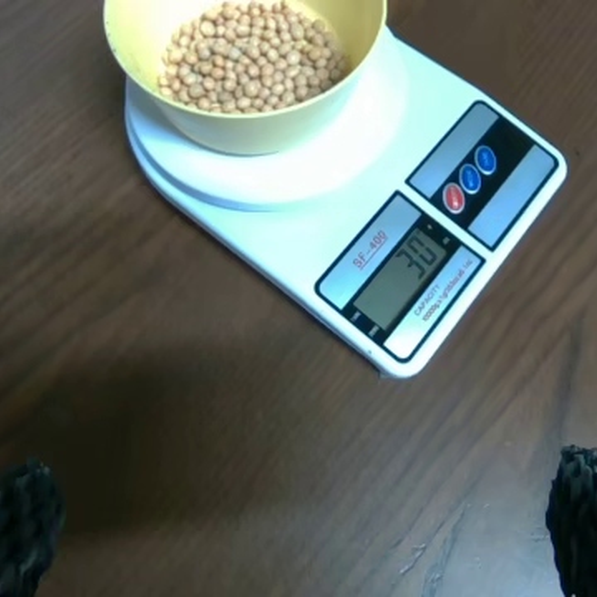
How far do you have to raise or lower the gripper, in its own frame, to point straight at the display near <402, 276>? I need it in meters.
down: 0.029 meters
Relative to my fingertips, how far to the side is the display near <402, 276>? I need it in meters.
right: 0.044 meters
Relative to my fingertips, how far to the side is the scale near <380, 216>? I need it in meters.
right: 0.035 meters
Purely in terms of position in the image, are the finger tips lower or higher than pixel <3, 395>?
lower
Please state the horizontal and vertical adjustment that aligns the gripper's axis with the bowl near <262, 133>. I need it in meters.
left: 0.018 meters, up: 0.036 meters
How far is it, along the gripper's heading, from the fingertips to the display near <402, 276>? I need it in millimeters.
162 millimeters
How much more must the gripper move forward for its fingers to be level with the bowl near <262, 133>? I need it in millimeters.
160 millimeters
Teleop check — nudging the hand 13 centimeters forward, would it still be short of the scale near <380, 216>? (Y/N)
Y
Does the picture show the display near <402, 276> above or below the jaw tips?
above
